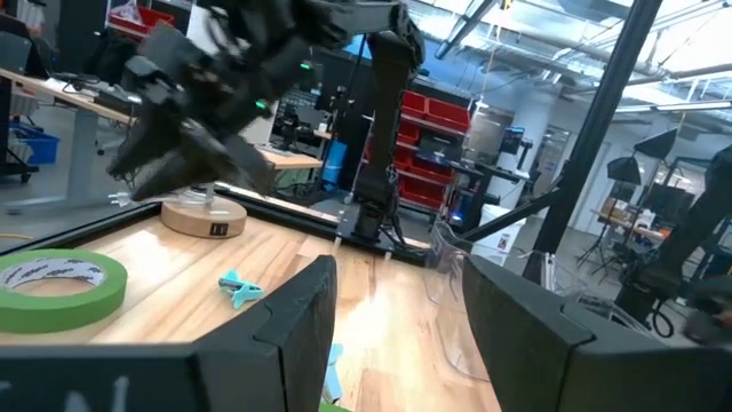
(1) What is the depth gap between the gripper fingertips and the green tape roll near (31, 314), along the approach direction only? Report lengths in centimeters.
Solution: 17.1
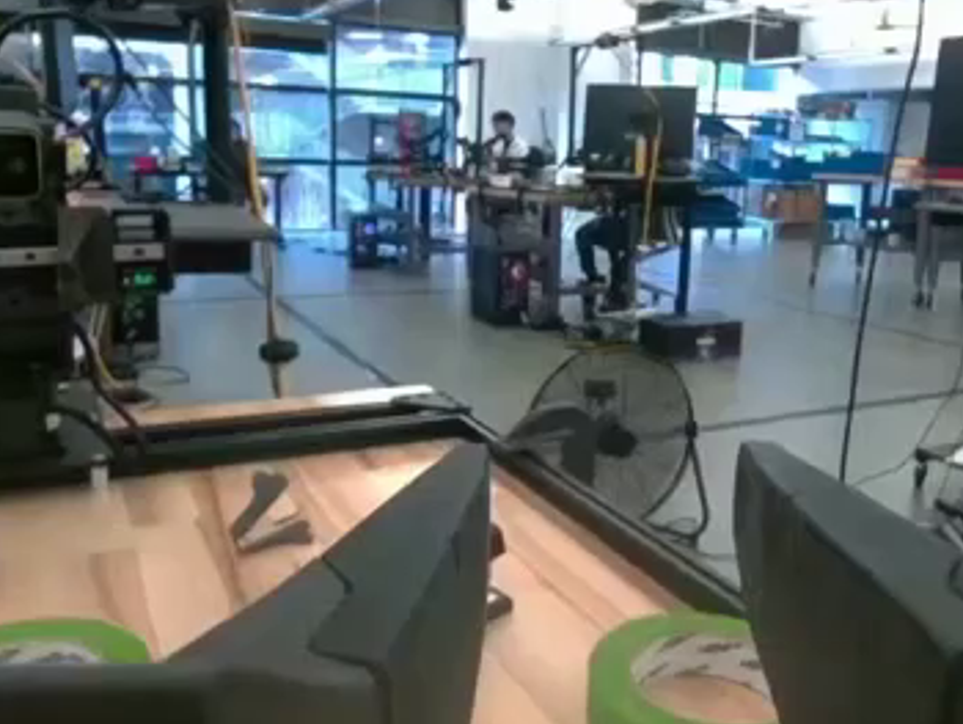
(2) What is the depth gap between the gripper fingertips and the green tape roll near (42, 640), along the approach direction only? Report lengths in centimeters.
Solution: 25.9
